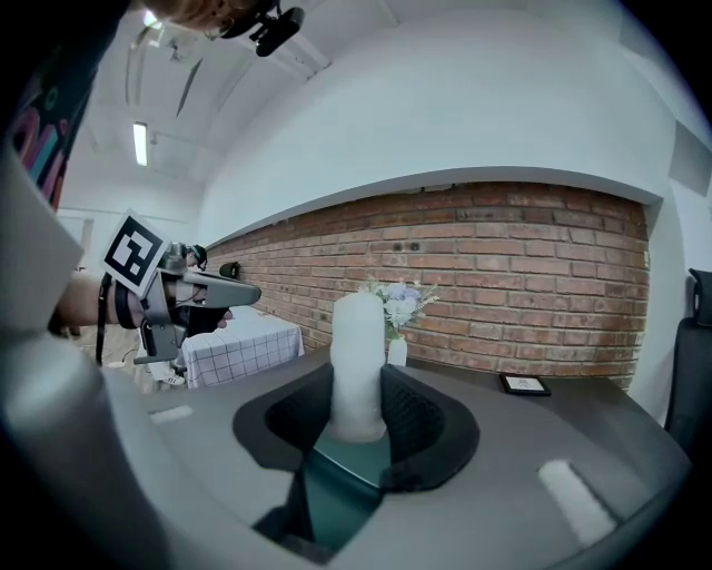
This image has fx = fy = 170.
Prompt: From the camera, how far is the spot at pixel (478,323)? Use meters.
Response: That's 0.494 m.

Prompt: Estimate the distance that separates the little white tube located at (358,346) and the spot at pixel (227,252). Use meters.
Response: approx 2.355 m

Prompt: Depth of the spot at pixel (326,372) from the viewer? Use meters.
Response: Roughly 0.093 m.

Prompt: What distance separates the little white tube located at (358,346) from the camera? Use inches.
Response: Estimated at 3.9 in.

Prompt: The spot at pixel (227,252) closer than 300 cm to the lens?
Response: yes

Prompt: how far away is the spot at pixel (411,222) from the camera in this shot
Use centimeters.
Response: Depth: 62.6 cm.

